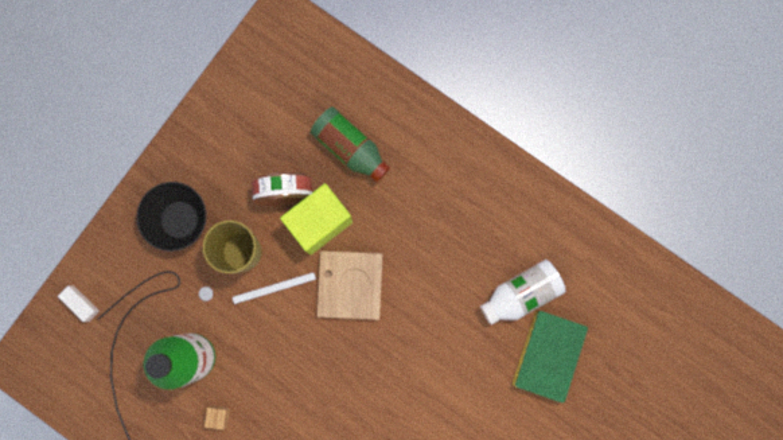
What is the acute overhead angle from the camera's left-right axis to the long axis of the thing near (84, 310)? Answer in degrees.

44 degrees

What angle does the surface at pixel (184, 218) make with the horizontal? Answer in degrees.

0 degrees

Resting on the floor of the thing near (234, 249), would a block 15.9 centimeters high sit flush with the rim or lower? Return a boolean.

false

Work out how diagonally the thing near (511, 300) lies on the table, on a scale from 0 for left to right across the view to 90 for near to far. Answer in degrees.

29 degrees

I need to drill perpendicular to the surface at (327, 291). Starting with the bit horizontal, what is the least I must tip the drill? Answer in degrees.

90 degrees

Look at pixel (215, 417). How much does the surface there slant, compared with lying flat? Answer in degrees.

0 degrees

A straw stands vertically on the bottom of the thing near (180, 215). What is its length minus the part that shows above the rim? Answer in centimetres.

4.4 centimeters

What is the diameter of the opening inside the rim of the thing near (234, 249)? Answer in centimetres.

6.7 centimeters

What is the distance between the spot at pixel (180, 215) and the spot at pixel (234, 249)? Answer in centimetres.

9.5 centimeters

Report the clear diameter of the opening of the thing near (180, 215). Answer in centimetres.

9.6 centimeters

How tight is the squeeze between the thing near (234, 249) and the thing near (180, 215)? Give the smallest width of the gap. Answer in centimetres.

2.3 centimeters

